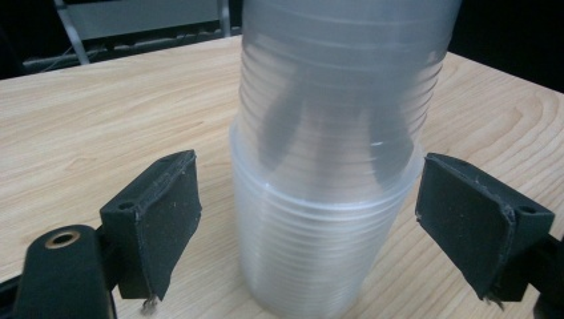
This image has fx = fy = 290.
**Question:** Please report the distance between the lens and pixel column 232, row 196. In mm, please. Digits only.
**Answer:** 205

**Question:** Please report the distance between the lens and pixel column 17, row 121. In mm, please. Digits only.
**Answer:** 261

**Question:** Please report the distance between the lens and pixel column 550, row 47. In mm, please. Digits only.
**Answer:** 678

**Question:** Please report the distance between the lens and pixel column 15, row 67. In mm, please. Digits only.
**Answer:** 1231

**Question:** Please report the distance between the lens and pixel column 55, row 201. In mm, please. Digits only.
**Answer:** 195

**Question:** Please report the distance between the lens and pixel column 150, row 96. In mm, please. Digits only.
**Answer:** 304

